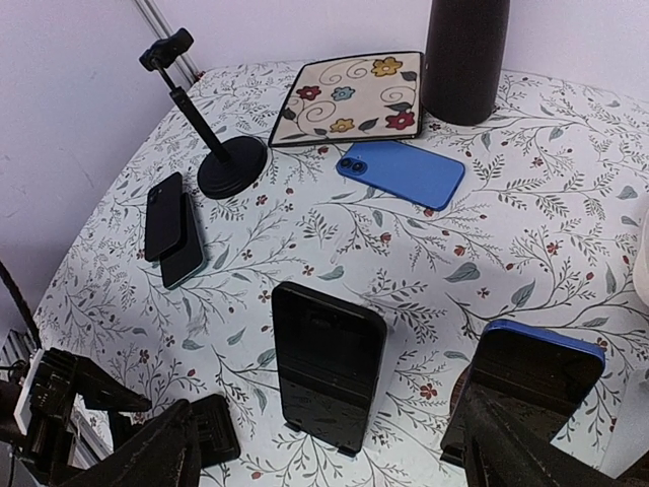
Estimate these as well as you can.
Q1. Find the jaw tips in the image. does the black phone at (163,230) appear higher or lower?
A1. Higher.

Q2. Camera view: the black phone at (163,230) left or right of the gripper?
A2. Left.

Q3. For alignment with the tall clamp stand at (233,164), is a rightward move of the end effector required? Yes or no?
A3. No.

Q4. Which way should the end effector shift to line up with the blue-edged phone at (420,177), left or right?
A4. Right.

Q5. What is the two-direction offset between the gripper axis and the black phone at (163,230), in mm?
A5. 225 millimetres to the left; 89 millimetres down.

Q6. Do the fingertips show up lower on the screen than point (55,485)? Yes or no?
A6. No.

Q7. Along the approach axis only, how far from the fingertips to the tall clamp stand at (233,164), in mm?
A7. 407 millimetres.

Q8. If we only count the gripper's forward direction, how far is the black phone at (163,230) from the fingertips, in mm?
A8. 348 millimetres.

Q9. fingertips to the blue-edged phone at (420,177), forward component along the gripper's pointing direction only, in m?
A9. 0.305 metres.

